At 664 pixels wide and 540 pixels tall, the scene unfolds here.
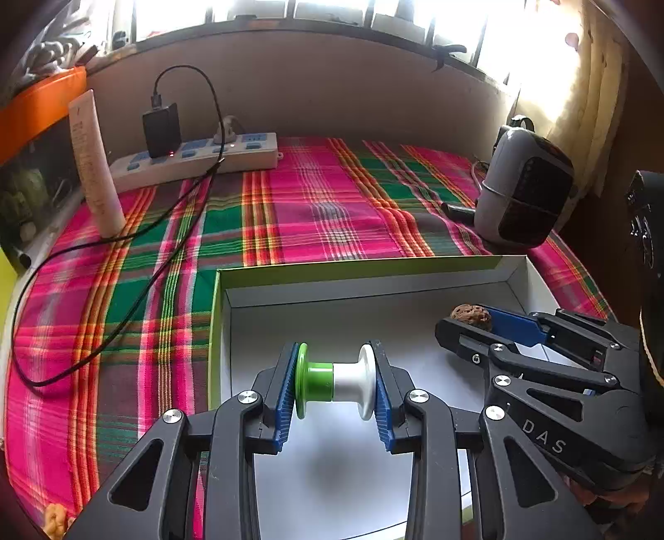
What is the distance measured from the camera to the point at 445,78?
1.194 ft

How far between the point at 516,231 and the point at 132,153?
1.919 feet

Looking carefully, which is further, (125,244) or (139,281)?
(125,244)

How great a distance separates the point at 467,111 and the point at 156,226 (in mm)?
627

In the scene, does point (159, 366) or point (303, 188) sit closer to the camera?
point (159, 366)

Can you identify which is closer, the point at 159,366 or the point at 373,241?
the point at 159,366

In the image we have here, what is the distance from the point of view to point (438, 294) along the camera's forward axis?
17.8 centimetres

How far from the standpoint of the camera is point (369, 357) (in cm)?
10.0

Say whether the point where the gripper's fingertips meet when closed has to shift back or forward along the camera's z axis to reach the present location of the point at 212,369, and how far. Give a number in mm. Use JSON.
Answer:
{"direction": "back", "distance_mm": 35}

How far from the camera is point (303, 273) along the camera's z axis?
0.140m

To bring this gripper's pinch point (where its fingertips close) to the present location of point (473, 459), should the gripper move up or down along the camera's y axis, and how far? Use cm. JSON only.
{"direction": "down", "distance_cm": 2.1}

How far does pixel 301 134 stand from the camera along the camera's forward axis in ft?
1.314

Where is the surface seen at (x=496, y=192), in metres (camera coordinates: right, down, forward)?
(0.156, -0.085, 0.196)

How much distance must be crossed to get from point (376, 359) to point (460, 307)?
0.080m

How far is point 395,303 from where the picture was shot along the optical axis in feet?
0.551

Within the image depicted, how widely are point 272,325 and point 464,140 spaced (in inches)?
23.67

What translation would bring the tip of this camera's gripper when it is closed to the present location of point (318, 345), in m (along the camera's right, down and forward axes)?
(-0.008, 0.001, 0.013)

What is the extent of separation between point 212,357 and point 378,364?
0.070 meters

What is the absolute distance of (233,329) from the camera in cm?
14.1

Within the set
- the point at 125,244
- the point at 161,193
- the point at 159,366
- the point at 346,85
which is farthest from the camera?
the point at 346,85

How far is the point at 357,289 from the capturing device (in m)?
0.159

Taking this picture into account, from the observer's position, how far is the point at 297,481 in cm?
9.4

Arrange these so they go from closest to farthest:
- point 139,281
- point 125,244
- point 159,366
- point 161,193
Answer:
point 159,366, point 139,281, point 125,244, point 161,193

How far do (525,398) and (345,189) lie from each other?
0.252m

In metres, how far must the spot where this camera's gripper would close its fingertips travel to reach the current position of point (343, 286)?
0.041

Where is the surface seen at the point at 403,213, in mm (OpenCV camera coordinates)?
(69, -67, 237)

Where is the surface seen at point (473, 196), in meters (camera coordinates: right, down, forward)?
(0.204, -0.124, 0.315)
